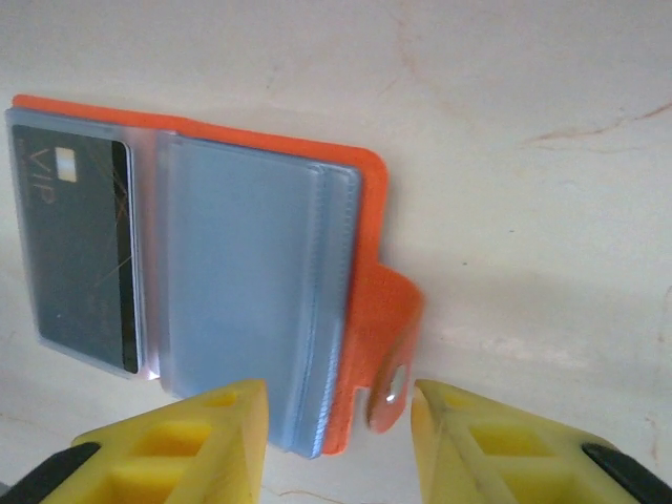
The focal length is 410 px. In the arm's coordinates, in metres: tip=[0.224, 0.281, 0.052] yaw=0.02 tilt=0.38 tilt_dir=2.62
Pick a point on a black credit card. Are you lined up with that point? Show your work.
Black credit card: at (70, 175)
Spot straight below the gripper: (376, 333)
Offset right in the image: about -0.107 m
Offset up in the image: about 0.045 m
Image right, in the arm's axes = (cos(yaw), sin(yaw)) = (cos(0.02), sin(0.02)) = (1.000, 0.020)
Image up, in the arm's axes = (-sin(yaw), cos(yaw)) = (-0.020, 1.000)
Move = offset right * image right + offset up * image up = -0.107 * (1.000, 0.020) + 0.045 * (-0.020, 1.000) = (-0.108, 0.043) m
Goal = tip + move = (0.224, 0.281) + (-0.108, 0.043) = (0.116, 0.324) m
Distance to move = sqrt((-0.108)^2 + 0.043^2) = 0.116 m
Lined up (within 0.02 m)? 0.116 >= 0.02, so no
